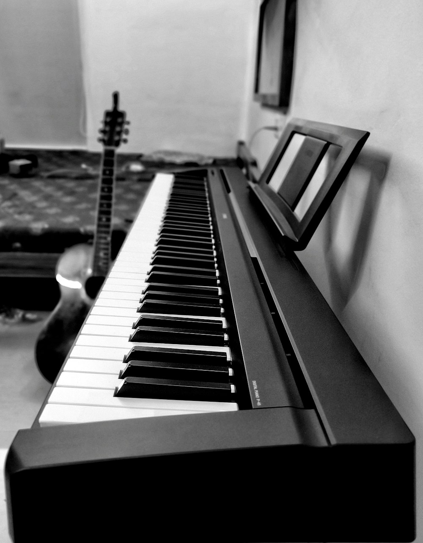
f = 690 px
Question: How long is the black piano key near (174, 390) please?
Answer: 9.1 cm.

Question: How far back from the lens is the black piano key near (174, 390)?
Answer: 53.1 cm.

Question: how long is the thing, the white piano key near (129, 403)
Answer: 14.1 cm.

